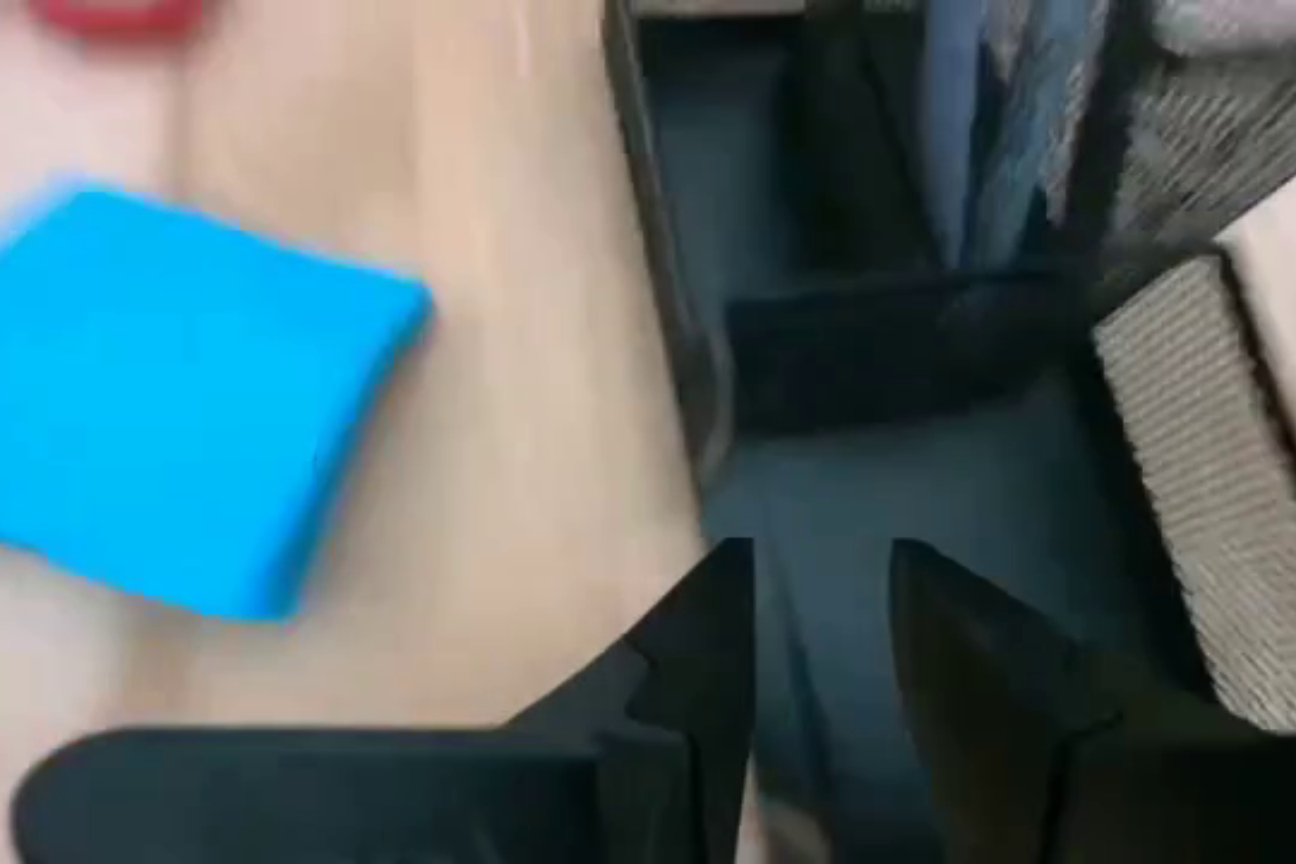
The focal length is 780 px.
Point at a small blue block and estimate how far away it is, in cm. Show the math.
Pixel: (188, 349)
Edge pixels: (110, 583), (220, 225)
Apparent size = sqrt((220 - 110)^2 + (583 - 225)^2) = 375 px
Actual size ≈ 7.2 cm
Depth = focal length * actual size / apparent size = 780 * 7.2 / 375 = 15.0 cm
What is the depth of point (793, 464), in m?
0.17
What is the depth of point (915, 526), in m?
0.17
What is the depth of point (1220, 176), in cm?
13.0
